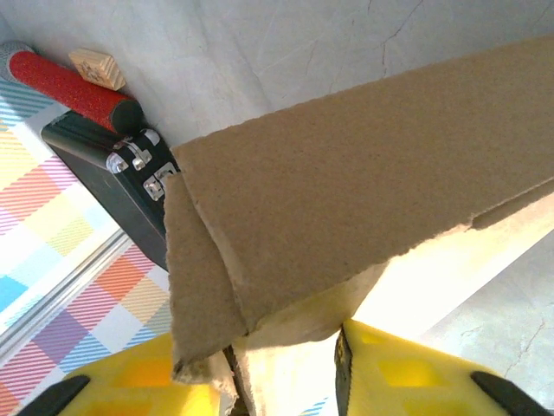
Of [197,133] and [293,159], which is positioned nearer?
[293,159]

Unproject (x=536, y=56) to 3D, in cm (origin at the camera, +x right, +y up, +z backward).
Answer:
(8.2, 4.7, -10.5)

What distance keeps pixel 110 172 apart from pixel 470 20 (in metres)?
0.330

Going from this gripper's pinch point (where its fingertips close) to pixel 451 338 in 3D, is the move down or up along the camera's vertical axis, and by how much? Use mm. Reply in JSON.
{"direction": "down", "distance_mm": 80}

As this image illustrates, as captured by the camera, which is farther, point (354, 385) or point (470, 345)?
point (470, 345)

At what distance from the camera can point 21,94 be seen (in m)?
0.486

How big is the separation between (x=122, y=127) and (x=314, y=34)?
0.248 m

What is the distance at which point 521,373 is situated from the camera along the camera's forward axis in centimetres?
27.2

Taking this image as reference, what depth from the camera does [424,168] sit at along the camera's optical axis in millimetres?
79

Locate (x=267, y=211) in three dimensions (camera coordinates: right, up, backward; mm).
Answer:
(-1, -1, -72)

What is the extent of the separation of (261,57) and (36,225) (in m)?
0.643

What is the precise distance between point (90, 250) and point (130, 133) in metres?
0.589

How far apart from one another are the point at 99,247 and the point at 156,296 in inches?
7.56

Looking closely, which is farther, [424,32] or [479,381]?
[424,32]

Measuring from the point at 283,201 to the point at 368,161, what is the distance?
2.4 centimetres

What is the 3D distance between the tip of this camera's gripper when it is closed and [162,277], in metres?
0.832

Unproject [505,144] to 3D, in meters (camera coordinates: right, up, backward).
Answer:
(0.057, 0.016, -0.083)

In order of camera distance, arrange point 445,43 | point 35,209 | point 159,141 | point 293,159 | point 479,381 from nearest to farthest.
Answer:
point 479,381 < point 293,159 < point 445,43 < point 159,141 < point 35,209

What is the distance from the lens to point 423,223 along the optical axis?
0.070m

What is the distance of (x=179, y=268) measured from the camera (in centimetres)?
6.8

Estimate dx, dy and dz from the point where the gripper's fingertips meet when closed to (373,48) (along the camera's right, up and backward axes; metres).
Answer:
(0.045, 0.110, -0.065)

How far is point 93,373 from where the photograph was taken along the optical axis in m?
0.065

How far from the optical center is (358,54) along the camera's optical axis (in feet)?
0.539

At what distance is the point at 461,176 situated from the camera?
0.077m

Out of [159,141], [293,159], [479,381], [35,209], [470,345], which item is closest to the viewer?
[479,381]

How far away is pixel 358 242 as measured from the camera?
6.8 cm

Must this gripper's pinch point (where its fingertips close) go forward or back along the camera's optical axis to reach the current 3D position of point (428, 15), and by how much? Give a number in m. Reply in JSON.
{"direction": "forward", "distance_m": 0.041}
